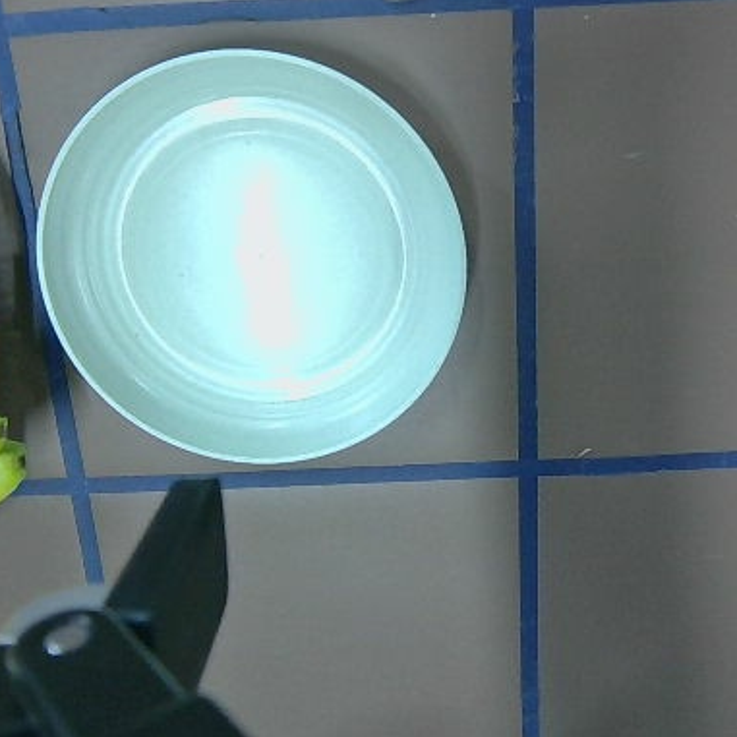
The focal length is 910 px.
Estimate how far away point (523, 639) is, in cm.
50.5
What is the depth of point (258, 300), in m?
0.436
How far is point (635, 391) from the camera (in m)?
0.458
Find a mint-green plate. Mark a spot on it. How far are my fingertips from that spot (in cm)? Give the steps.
Where the fingertips would meet: at (494, 493), depth ~ 15.9 cm
Mint-green plate: at (252, 242), depth ~ 42.7 cm
Forward = object depth - fingertip depth = 42.7 - 15.9 = 26.8 cm
Right of the fingertips ~ -9.5 cm
Down from the fingertips ~ -5.3 cm
Total distance = sqrt(forward**2 + right**2 + down**2) = sqrt(26.8**2 + (-9.5)**2 + (-5.3)**2) = 28.9 cm
